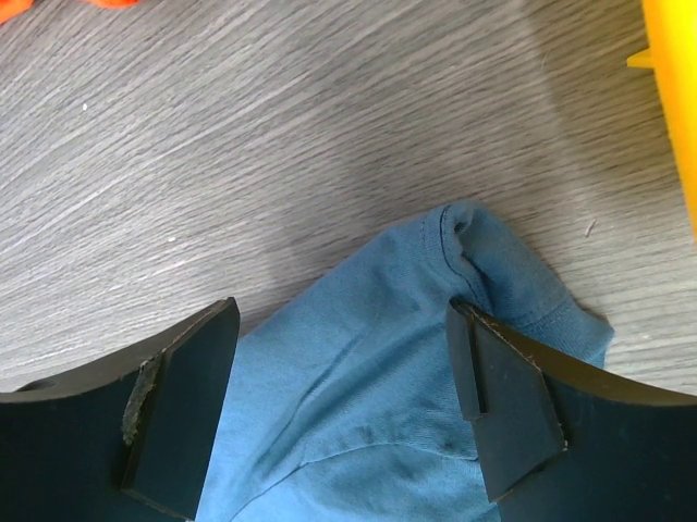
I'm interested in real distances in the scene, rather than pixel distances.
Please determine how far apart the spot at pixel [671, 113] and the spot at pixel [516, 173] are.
approximately 6.1 cm

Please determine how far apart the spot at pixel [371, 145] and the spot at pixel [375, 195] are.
approximately 1.7 cm

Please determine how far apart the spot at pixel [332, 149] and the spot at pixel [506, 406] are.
approximately 9.5 cm

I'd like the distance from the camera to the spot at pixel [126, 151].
approximately 17.7 cm

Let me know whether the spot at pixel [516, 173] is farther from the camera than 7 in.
no

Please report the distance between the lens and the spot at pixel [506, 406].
approximately 9.9 cm

